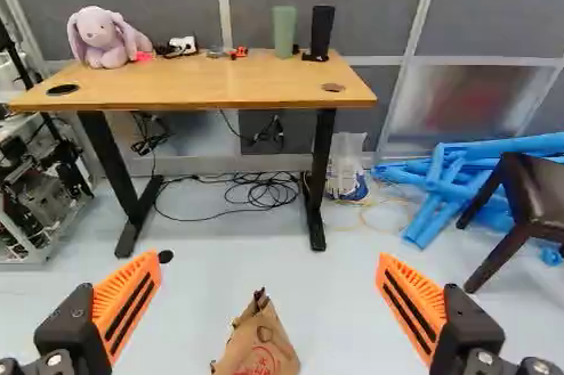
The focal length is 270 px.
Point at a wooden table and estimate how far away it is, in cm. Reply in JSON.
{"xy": [204, 86], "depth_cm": 86.8}
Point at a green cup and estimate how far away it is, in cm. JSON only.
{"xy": [285, 30], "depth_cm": 106.8}
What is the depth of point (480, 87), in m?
1.524
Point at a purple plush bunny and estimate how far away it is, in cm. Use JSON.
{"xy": [105, 37], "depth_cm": 93.6}
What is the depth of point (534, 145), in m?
1.035
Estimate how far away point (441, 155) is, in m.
1.537
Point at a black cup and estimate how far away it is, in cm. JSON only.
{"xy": [320, 30], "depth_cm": 110.7}
